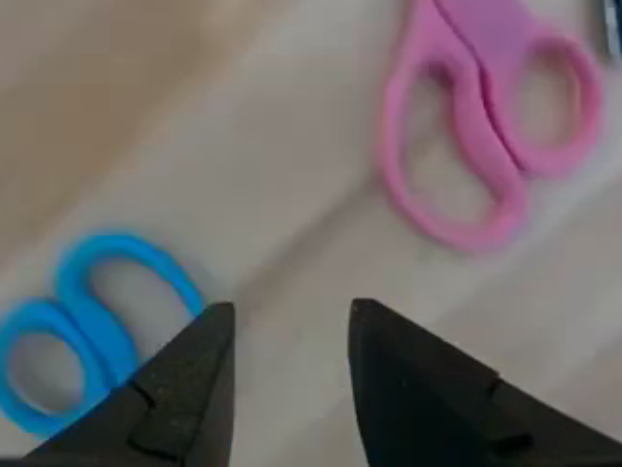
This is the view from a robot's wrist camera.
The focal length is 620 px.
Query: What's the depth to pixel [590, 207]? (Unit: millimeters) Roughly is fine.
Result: 176
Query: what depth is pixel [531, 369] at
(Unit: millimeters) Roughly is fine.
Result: 190
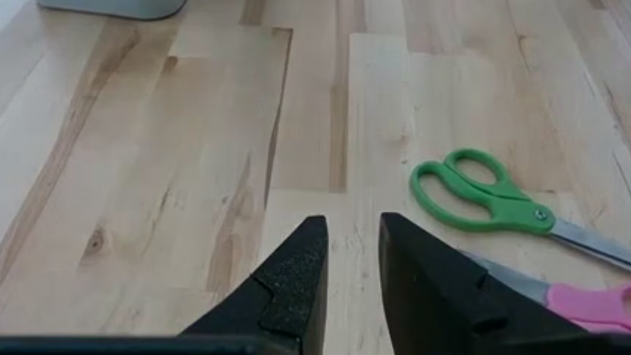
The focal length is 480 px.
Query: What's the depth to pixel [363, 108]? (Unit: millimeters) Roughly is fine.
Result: 314
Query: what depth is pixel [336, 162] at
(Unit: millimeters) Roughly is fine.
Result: 285
